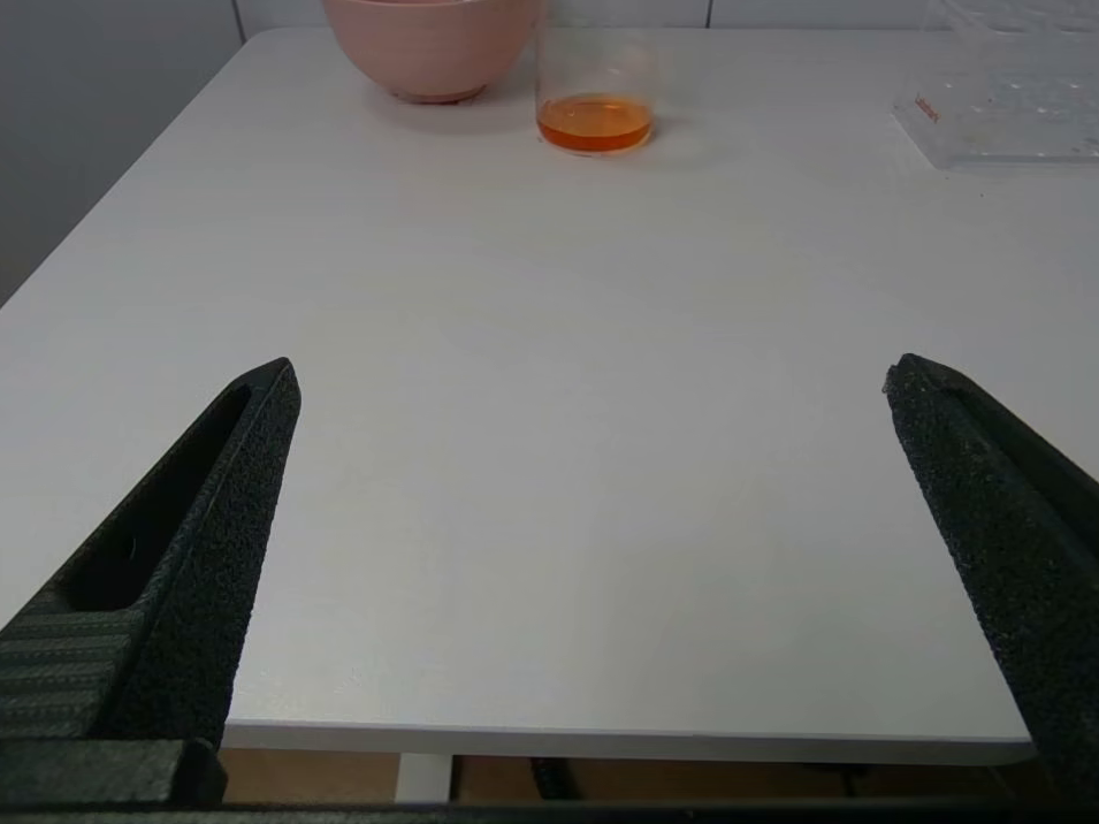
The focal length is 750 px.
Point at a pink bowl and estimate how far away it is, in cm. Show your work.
Pixel: (435, 45)
Endpoints: (342, 49), (523, 49)
Apparent size = 523 - 342 = 181 px
Physical size ≈ 11.8 cm
Depth = focal length * physical size / apparent size = 750 * 11.8 / 181 = 48.9 cm
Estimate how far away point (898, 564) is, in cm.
24.4
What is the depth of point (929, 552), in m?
0.248
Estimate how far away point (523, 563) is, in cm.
24.7
